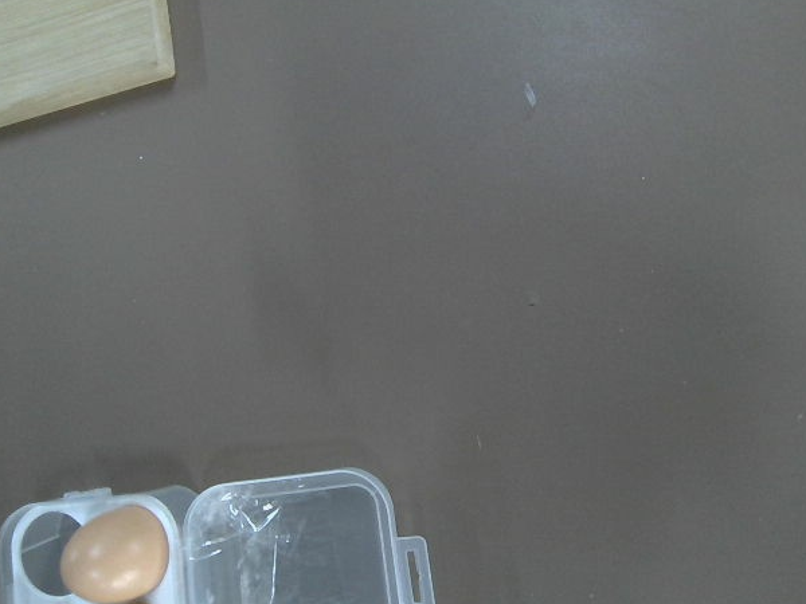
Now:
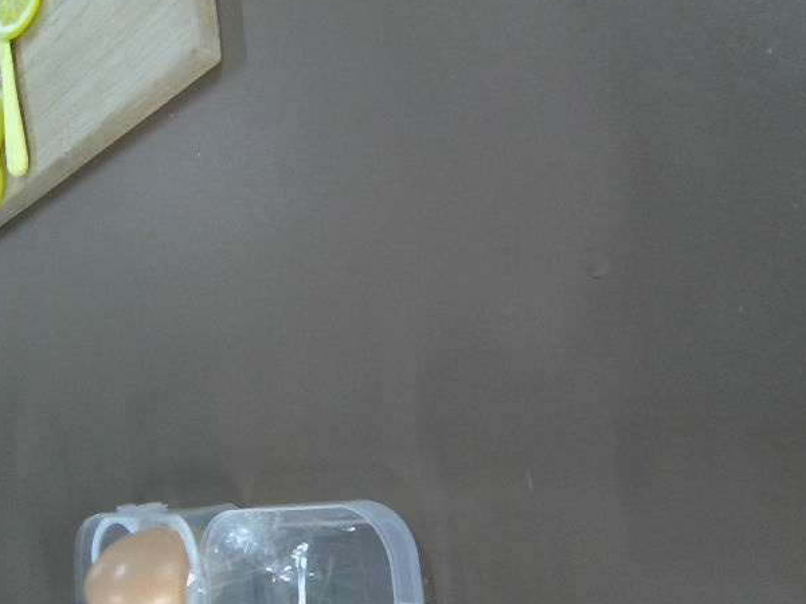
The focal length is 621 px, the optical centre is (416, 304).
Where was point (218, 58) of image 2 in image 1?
[172, 73]
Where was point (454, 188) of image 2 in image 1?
[423, 228]
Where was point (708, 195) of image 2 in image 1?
[605, 257]
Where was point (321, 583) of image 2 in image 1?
[291, 541]
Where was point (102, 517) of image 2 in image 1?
[32, 507]
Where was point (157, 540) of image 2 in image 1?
[134, 518]
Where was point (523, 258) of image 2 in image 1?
[478, 285]
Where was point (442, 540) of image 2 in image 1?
[405, 493]
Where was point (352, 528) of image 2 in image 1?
[322, 492]
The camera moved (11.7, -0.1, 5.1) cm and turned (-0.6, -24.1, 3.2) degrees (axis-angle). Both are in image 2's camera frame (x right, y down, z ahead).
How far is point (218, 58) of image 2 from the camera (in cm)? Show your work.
In image 1: (172, 73)
Lens distortion: small
Corrected for the turn = (172, 73) rotated by (0.6, 24.1, -3.2) degrees = (433, 88)
Parallax in x = 433 − 218 = 215 px
Pixels from centre = 433 − 416 = 17 px
Depth = (focal length × move right − pixels from centre × move ahead) ÷ parallax = (621 × 11.7 − 17 × 5.1) ÷ 215 = (7265.7 − 86.7) ÷ 215 = 7179 ÷ 215 = 33.4 cm
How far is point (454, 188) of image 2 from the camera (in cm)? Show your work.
In image 1: (423, 228)
Lens distortion: small
Corrected for the turn = (423, 228) rotated by (0.6, 24.1, -3.2) degrees = (697, 205)
Parallax in x = 697 − 454 = 243 px
Pixels from centre = 697 − 416 = 281 px
Depth = (focal length × move right − pixels from centre × move ahead) ÷ parallax = (621 × 11.7 − 281 × 5.1) ÷ 243 = (7265.7 − 1433.1) ÷ 243 = 5832.6 ÷ 243 = 24.0 cm
